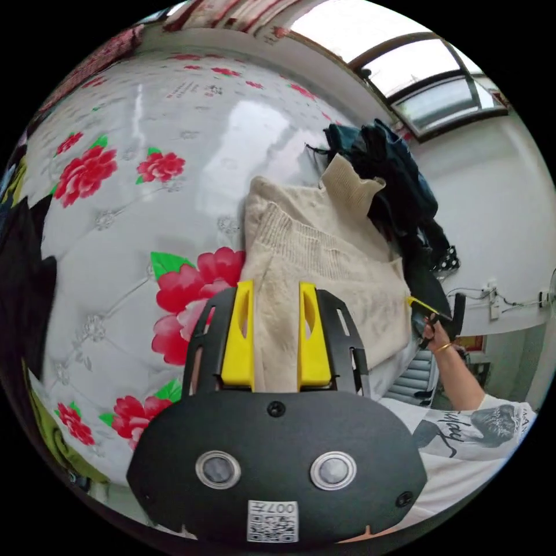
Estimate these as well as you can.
(1) Estimate the real-world distance between the spot at column 413, row 222 and the spot at column 386, row 164. I need it in millimeters. Answer in a sentence.
Solution: The 3D distance between the spot at column 413, row 222 and the spot at column 386, row 164 comes to 225 millimetres.
(2) Estimate how far from the lens the spot at column 414, row 230 is. I need it in millimeters. Answer in a sentence.
Solution: The spot at column 414, row 230 sits 413 millimetres from the camera.
(3) Checking: how far is the spot at column 176, row 191 from my camera right now, in millimeters? Answer in a sentence.
Solution: Seen from the camera, the spot at column 176, row 191 lies at a depth of 172 millimetres.
(4) What's nearer the camera in this picture, the spot at column 182, row 214 or the spot at column 386, row 164? Answer in a sentence.
Solution: Checking the spot at column 182, row 214 against the spot at column 386, row 164, the one with less depth is the spot at column 182, row 214.
(5) camera to the spot at column 224, row 358 distance pls
I need it in millimeters. Answer in a sentence.
Solution: The z-distance from the camera to the spot at column 224, row 358 is 67 millimetres.
(6) What distance is there between the spot at column 182, row 214 and the spot at column 176, row 191, in millimeters? Answer in a sentence.
Solution: Going straight from the spot at column 182, row 214 to the spot at column 176, row 191 covers 38 millimetres.
